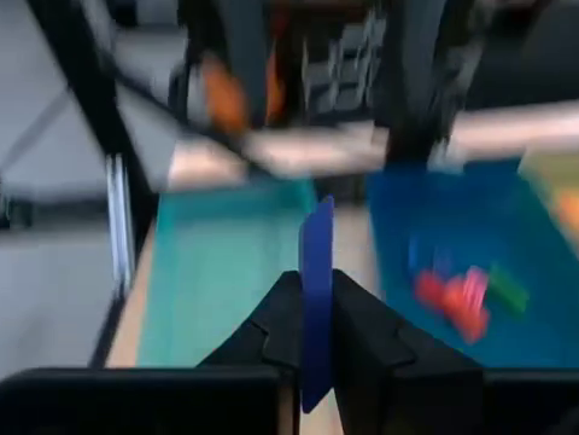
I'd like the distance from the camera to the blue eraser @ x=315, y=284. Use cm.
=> 9.0 cm
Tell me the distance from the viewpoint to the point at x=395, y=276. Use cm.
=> 44.5 cm
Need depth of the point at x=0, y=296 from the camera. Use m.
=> 1.555 m
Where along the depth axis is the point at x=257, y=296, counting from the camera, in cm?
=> 44.2 cm
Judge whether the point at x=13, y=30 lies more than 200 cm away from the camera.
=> yes
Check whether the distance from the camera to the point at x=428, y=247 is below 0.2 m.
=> no
